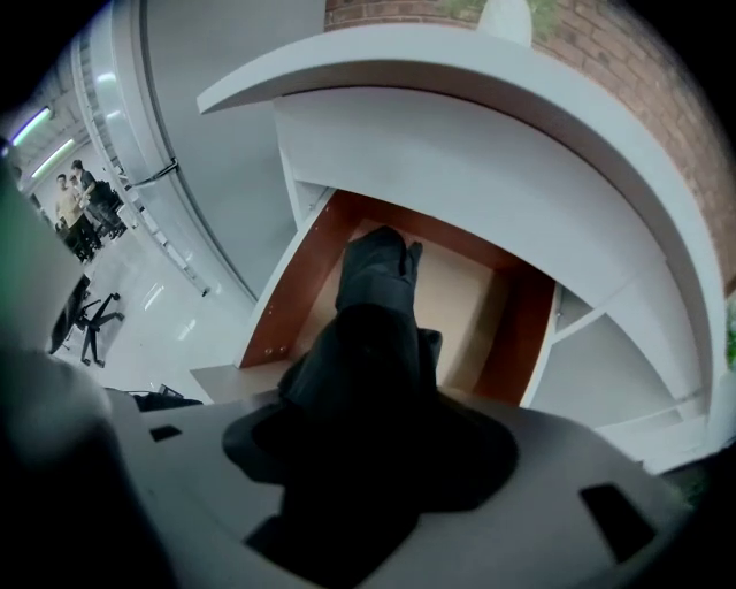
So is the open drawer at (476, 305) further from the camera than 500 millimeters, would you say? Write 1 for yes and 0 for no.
0

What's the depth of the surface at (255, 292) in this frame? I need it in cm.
51.8 centimeters

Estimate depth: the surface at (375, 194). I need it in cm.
13.1 centimeters

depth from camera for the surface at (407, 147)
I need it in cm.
8.7 centimeters

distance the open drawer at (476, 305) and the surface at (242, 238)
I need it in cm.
55.5 centimeters

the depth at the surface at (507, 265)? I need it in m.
0.219 meters

